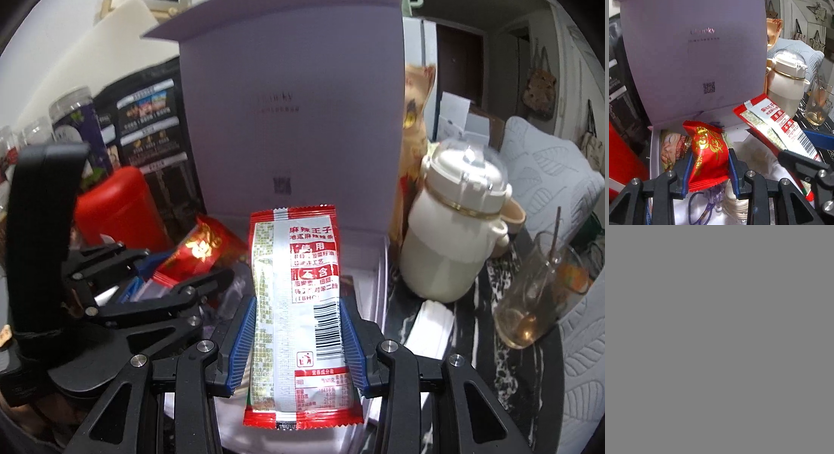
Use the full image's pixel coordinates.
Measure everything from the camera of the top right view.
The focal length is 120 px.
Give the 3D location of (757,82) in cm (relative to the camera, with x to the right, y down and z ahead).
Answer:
(6.7, -5.6, 21.1)

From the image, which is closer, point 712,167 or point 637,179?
point 637,179

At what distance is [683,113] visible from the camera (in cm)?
19.4

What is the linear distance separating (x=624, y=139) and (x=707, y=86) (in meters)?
0.17

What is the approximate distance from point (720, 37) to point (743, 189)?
6.95 inches

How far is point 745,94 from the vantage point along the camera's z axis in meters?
0.22

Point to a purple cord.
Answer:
(702,211)

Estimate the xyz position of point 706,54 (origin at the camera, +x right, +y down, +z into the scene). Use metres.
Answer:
(-0.019, -0.083, 0.154)

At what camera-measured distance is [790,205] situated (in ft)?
0.14

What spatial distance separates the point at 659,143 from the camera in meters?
0.18

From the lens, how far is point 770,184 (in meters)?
0.07

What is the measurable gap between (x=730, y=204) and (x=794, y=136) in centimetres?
11.6

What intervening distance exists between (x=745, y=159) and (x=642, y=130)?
0.20 meters

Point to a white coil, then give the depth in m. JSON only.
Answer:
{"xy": [735, 201], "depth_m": 0.125}

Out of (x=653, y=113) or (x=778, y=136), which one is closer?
(x=778, y=136)

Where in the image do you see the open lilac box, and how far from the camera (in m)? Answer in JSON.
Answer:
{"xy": [655, 144], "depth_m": 0.164}

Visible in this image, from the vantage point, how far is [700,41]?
0.14 m

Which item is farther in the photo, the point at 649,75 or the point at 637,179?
the point at 649,75

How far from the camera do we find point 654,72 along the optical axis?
0.459ft

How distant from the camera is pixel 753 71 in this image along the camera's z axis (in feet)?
0.64
